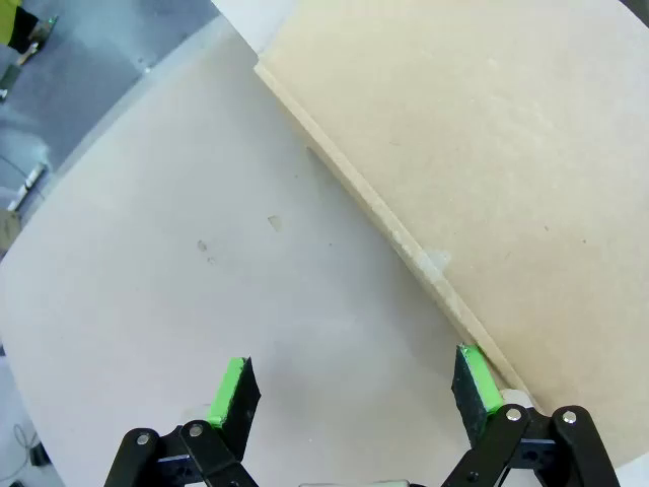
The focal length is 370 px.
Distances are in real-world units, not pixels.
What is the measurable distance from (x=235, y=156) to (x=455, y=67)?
19.4 centimetres

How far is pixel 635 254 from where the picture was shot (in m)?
0.09

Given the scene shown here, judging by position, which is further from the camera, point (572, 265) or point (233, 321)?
point (233, 321)

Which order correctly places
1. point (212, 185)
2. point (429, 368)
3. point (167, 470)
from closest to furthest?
1. point (167, 470)
2. point (429, 368)
3. point (212, 185)

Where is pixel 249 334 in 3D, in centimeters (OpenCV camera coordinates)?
(-5.2, 6.0, 25.1)

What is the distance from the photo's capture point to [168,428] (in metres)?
0.26

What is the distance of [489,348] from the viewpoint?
0.413 feet

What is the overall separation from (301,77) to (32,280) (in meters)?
0.36

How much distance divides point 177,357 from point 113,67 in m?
1.85

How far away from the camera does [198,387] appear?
25.4 cm

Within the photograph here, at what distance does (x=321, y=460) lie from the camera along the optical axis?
230mm

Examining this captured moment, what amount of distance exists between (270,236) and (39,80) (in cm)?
249.0

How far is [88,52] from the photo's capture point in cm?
156.0

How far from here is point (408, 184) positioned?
132 mm

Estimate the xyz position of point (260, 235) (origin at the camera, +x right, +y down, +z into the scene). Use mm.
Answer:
(-45, -9, 258)

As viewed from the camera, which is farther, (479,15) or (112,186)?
(112,186)

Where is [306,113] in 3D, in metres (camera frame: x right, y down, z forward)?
(-0.007, -0.057, 0.148)

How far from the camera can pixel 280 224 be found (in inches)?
10.07

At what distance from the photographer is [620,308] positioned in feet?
0.30

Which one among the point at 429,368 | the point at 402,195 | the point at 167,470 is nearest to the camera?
the point at 167,470

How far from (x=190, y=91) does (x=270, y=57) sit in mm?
171

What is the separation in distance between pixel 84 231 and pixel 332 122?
0.905ft

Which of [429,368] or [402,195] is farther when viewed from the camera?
[429,368]
